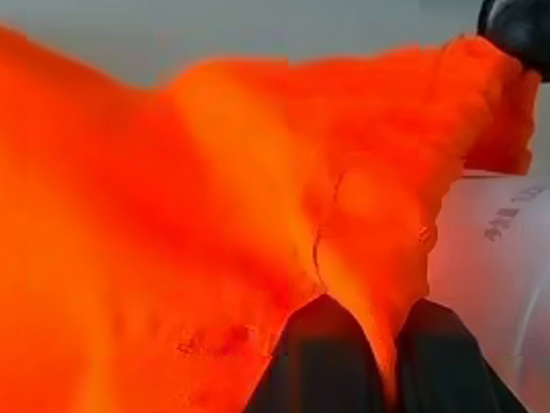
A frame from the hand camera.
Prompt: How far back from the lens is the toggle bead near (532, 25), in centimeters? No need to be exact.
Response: About 13 centimeters

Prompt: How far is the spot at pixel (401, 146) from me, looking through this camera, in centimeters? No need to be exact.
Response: About 11 centimeters

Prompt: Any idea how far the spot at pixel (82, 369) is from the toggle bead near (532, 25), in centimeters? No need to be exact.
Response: About 9 centimeters

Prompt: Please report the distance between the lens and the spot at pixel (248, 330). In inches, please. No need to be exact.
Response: About 4 inches

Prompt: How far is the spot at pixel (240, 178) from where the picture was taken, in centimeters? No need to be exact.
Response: About 13 centimeters

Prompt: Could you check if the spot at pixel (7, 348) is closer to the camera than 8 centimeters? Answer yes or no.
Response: No

